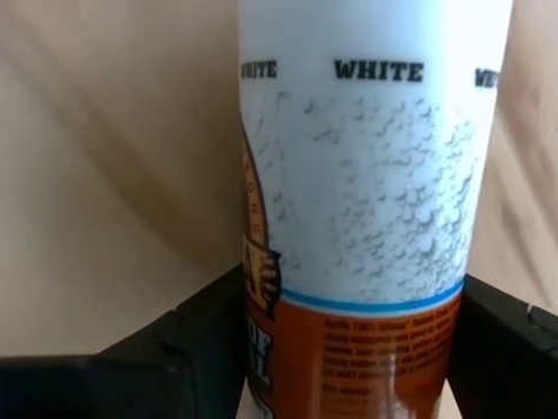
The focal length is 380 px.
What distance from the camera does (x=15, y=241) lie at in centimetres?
9.0

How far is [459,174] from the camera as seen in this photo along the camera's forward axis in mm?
60

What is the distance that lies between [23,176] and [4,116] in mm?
13

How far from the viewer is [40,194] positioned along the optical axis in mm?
88

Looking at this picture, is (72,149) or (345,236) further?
(72,149)

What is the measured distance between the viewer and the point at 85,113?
8.4 cm

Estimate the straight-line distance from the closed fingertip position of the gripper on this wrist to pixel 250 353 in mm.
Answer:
38

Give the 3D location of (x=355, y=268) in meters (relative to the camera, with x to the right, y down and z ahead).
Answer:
(0.012, 0.009, 0.060)

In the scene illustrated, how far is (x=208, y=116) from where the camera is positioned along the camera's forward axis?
0.087 meters

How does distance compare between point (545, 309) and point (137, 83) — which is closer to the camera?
point (137, 83)

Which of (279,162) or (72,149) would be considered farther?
(72,149)

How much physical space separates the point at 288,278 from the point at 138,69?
0.181 ft

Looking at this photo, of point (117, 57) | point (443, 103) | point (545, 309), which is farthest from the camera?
point (545, 309)

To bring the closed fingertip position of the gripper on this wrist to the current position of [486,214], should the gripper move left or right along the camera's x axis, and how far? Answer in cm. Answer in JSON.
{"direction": "right", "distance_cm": 4.1}

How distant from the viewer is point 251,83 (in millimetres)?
62

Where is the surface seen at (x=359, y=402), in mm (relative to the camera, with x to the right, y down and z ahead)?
(14, 34, 66)

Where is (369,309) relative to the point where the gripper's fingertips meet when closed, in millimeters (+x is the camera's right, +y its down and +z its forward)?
(-4, -2, -46)

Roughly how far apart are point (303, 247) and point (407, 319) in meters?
0.022

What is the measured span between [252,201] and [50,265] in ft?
0.190

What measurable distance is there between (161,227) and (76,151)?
2.5 centimetres

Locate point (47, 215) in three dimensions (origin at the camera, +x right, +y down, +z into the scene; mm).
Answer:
(-52, 1, 90)

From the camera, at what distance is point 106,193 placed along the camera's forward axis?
0.090m

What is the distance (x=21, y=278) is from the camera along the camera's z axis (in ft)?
0.306

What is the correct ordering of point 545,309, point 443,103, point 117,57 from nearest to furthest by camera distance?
point 443,103 < point 117,57 < point 545,309

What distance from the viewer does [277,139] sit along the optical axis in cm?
6.0

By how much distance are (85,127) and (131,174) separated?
1.3cm
